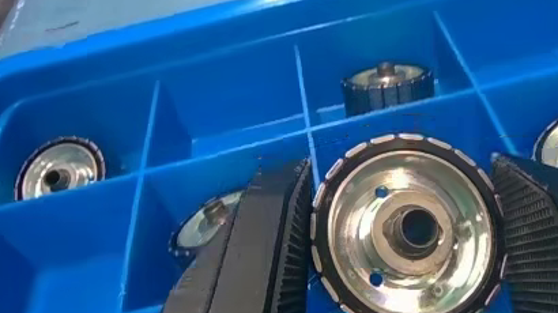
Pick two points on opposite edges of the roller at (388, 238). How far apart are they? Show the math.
Real size ≈ 3.3 cm
Edge pixels: (314, 243), (499, 233)
Apparent size = √((499 - 314)² + (243 - 233)²) = 185 px
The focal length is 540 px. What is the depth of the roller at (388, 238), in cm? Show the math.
Distance from the camera = focal length · real size / apparent size = 540 · 3.3 / 185 = 9.6 cm
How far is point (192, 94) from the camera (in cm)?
19.4
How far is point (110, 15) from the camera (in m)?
0.361
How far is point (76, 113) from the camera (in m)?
0.189
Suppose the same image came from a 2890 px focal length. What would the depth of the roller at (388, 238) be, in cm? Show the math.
Distance from the camera = focal length · real size / apparent size = 2890 · 3.3 / 185 = 51.6 cm
